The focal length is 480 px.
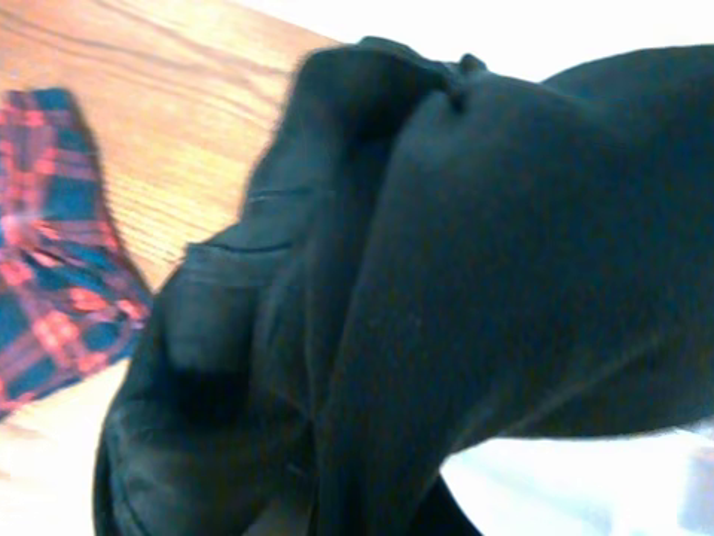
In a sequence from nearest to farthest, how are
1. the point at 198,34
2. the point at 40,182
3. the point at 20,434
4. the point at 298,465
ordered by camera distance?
the point at 298,465 → the point at 20,434 → the point at 40,182 → the point at 198,34

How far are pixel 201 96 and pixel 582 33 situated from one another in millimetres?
423

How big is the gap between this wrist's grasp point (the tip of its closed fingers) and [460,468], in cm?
45.0

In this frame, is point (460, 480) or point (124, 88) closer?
point (460, 480)

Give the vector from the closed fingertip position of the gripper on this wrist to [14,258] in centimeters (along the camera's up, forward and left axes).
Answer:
(4.3, 36.7, 33.3)

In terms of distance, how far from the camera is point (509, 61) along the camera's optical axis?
556 mm

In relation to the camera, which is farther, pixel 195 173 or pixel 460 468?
pixel 195 173

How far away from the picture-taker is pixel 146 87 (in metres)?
0.56

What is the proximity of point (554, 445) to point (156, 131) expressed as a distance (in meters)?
0.56

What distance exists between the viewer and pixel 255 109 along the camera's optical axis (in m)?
0.57

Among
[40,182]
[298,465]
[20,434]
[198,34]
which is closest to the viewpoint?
[298,465]

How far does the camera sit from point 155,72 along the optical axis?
0.57 meters

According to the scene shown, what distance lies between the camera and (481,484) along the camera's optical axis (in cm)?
49.5

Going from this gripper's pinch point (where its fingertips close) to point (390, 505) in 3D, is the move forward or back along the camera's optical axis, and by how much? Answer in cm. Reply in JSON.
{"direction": "back", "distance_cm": 3.4}

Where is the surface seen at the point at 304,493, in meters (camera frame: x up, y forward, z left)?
(-0.030, 0.064, 0.007)

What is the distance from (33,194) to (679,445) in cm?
73.3

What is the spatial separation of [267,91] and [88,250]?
0.28 metres

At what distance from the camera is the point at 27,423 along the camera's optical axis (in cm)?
45.3

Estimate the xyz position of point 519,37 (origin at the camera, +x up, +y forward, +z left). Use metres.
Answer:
(0.248, 0.523, -0.175)

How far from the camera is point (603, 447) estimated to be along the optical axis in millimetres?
521

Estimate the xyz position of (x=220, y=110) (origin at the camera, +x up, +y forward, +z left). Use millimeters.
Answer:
(186, 568, 162)

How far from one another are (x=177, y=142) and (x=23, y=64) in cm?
20.4

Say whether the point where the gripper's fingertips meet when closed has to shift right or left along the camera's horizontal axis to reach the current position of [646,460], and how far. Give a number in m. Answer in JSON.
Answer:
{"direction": "right", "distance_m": 0.315}

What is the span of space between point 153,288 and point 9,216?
0.15 meters

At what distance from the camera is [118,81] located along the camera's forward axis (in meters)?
0.56

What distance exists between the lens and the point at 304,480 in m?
0.07

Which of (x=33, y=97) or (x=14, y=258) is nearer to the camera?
(x=14, y=258)
